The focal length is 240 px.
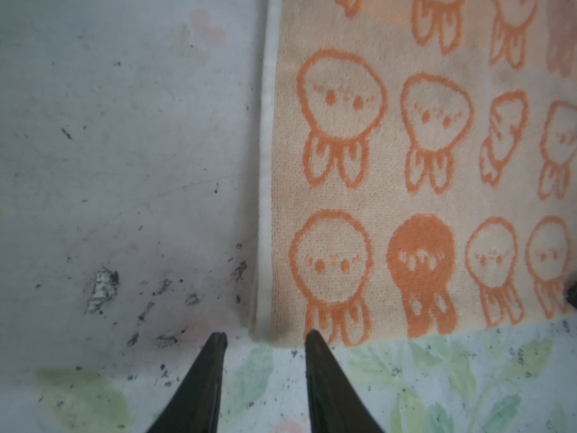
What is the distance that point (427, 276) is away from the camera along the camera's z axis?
0.15m

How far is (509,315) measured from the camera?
176 mm

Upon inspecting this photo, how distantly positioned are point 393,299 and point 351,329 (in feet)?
0.10

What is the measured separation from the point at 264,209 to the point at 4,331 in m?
0.11

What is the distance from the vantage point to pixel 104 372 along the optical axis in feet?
0.32

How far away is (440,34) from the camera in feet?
0.47

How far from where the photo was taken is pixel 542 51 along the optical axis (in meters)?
0.18

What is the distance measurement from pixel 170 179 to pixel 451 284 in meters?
0.17

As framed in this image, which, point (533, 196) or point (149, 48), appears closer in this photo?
point (149, 48)

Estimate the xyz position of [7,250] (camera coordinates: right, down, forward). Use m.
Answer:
(-0.107, 0.012, 0.082)

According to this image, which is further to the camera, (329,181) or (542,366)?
(542,366)

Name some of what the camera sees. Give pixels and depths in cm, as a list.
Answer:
- orange towel (434, 168): 14.5 cm

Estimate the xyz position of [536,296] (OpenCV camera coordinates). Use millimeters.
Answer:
(169, 51, 186)

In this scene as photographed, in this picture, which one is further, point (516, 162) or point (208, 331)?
point (516, 162)

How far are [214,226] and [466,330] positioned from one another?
162mm

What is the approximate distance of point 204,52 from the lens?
104mm

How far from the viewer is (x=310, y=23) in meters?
0.12

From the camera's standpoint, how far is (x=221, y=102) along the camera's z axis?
10.8 centimetres
